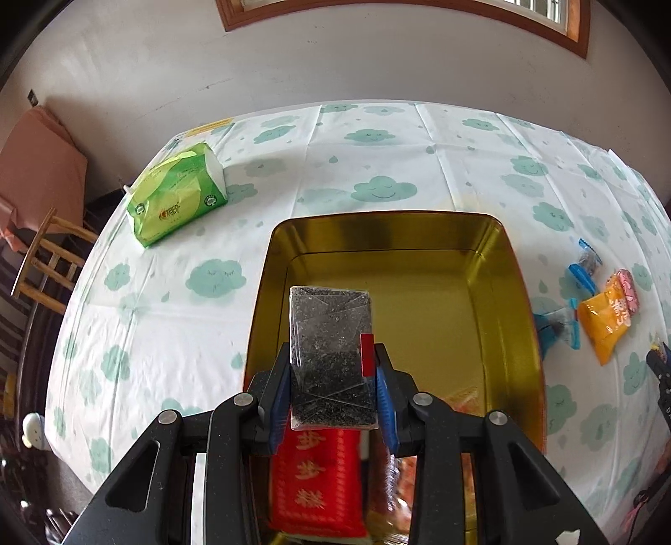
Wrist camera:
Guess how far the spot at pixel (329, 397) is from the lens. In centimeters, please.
9.8 cm or so.
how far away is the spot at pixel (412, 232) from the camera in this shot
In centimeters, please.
19.4 cm, roughly.
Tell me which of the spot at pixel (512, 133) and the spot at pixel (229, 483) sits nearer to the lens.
Pretty sure it's the spot at pixel (229, 483).
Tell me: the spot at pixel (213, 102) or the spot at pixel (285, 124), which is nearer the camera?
Should be the spot at pixel (285, 124).
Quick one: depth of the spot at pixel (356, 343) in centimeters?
It's 10.6 cm away.
